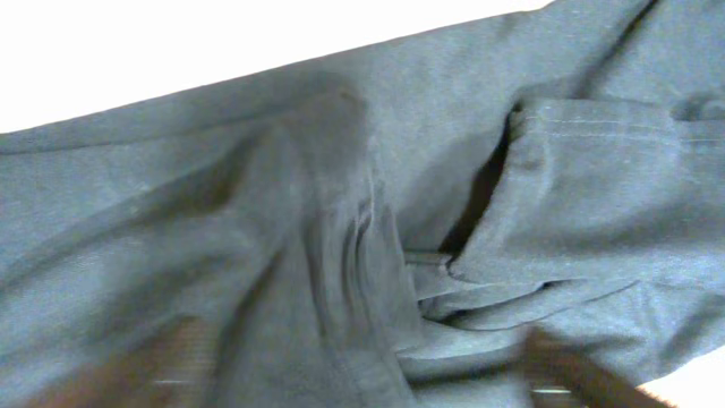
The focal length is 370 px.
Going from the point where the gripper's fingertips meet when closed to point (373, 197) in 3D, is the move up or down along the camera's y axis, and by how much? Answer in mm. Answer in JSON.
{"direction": "up", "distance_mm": 37}

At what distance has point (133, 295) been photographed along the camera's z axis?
0.540 ft

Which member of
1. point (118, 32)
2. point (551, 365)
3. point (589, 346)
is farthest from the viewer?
point (589, 346)

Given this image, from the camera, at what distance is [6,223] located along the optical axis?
0.499 ft

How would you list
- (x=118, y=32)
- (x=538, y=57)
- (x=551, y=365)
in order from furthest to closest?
(x=538, y=57) > (x=118, y=32) > (x=551, y=365)

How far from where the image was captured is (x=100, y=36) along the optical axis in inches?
5.83

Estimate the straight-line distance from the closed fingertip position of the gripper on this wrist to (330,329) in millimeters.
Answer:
86

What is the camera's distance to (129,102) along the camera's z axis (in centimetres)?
15.4

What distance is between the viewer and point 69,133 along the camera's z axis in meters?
0.15

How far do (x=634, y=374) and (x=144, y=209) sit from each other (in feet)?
1.01

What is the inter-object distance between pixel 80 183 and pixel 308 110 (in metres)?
0.10

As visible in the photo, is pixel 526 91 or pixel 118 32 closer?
pixel 118 32

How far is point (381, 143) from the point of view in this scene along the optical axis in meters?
0.18

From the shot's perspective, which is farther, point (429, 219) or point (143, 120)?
point (429, 219)

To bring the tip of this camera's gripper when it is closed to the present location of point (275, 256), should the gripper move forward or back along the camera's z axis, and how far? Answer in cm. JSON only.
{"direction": "forward", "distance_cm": 7.7}

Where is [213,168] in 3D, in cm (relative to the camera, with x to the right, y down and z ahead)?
(-6.8, -1.7, 16.5)

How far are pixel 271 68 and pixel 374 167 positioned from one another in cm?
6.5

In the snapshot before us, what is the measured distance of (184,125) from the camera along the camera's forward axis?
0.16 meters

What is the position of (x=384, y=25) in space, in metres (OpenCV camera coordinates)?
(0.010, -0.084, 0.171)

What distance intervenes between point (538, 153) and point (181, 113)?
0.18 meters

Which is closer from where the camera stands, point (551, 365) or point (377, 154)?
point (551, 365)

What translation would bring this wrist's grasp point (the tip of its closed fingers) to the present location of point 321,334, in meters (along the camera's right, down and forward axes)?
(-0.020, 0.028, 0.080)

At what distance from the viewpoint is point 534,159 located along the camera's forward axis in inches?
7.68

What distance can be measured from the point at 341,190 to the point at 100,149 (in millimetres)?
105

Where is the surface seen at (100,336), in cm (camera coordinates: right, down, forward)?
(-12.0, 6.0, 16.6)

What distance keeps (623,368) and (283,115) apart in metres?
0.26

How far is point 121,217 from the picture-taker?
0.527 ft
